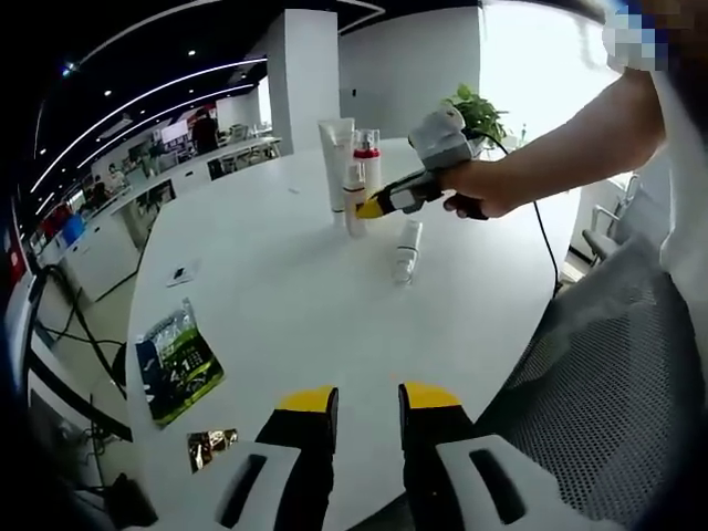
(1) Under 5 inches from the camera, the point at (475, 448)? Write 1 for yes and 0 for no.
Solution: 1
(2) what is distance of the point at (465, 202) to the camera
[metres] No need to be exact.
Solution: 0.29 metres
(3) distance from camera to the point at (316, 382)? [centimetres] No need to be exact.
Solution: 19 centimetres
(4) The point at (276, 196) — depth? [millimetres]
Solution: 538 millimetres
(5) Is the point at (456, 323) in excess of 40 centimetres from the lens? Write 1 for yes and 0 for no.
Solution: 0
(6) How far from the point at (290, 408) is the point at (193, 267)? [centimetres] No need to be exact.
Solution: 37 centimetres
